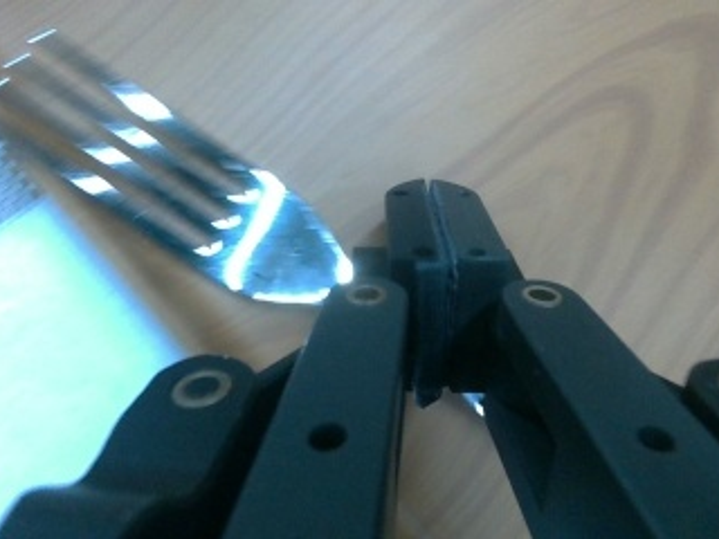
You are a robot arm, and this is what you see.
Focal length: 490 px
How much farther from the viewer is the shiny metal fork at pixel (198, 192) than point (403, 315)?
About 27 mm.
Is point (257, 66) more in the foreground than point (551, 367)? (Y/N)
N.
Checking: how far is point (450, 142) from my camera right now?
About 109 mm.
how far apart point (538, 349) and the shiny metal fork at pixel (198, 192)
About 72 mm.
